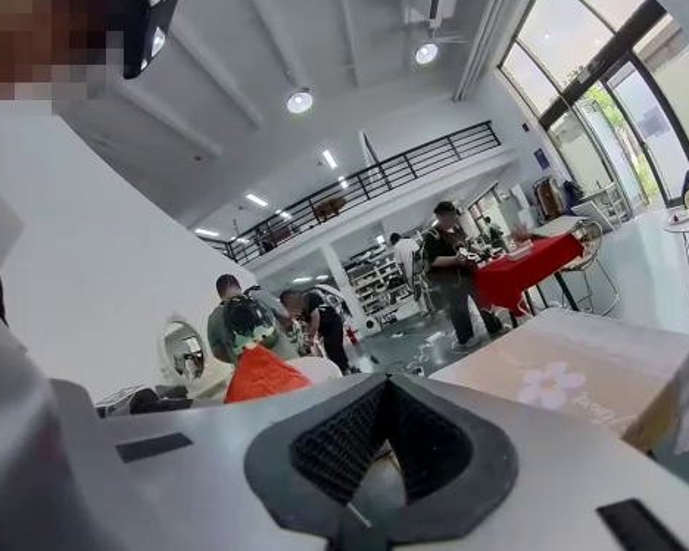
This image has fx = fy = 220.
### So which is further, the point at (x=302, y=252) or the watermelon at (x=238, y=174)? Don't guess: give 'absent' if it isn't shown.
absent

### How far from the point at (x=258, y=240) is the point at (x=302, y=179)? Measure in feet. Round it.
10 feet

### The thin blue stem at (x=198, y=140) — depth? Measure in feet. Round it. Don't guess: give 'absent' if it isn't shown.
absent

### Work out how far the point at (x=407, y=307) is from the point at (x=429, y=313). Measure in feet. Round it.
5 feet

### Depth estimate for the table at (x=577, y=383), please. Measure in feet. Round it. Don't guess: give 'absent' if it isn't shown.
1 foot

